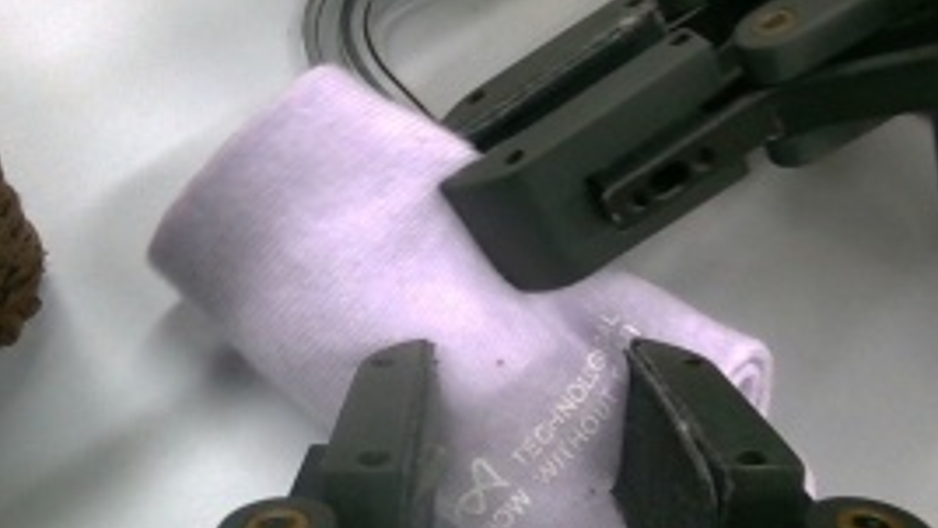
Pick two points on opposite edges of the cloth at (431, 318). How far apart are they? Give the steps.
Physical size ≈ 6.7 cm
Endpoints: (208, 169), (618, 444)
Size in the image = √((618 − 208)² + (444 − 169)²) = 494 px
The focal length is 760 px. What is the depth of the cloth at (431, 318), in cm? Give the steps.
Depth = focal length × physical size ÷ size in the image = 760 × 6.7 ÷ 494 = 10.3 cm
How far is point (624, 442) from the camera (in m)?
0.095
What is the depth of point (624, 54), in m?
0.109
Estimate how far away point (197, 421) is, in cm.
11.8
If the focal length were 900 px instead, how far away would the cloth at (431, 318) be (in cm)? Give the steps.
Depth = focal length × physical size ÷ size in the image = 900 × 6.7 ÷ 494 = 12.2 cm
